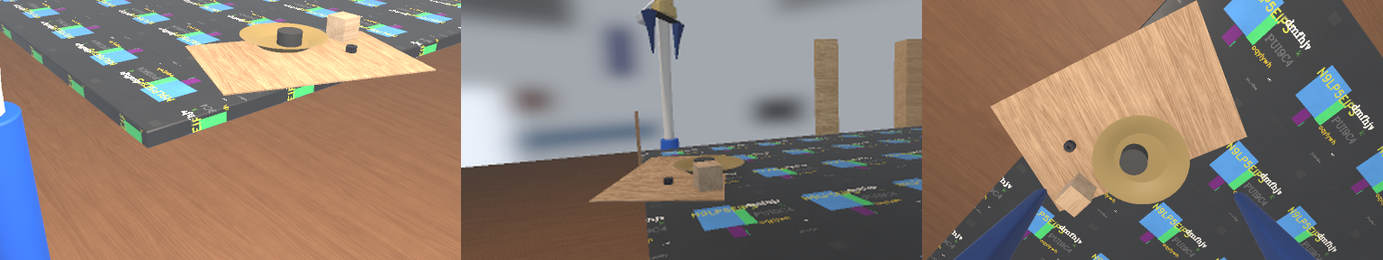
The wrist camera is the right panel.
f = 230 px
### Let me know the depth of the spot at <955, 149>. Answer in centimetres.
~114.9 centimetres

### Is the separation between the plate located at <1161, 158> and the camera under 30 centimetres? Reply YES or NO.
NO

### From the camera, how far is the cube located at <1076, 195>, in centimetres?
~43.3 centimetres

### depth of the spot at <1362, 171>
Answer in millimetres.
~474 millimetres

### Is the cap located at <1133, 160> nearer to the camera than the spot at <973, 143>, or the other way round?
the cap located at <1133, 160>

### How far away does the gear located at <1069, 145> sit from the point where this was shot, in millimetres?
~455 millimetres

